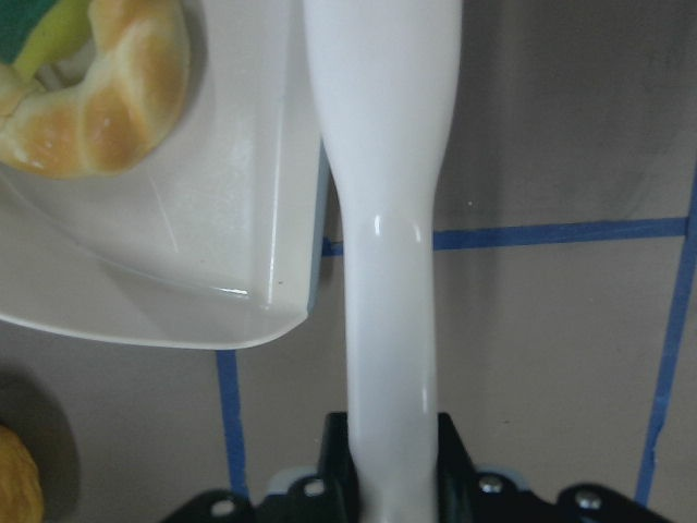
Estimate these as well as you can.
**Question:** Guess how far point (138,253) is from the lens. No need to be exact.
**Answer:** About 24 cm

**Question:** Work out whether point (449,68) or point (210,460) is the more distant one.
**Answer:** Point (210,460)

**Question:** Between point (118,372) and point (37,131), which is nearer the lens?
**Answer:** Point (37,131)

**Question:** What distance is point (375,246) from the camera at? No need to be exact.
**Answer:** About 13 cm

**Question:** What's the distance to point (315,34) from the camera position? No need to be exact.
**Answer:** About 13 cm

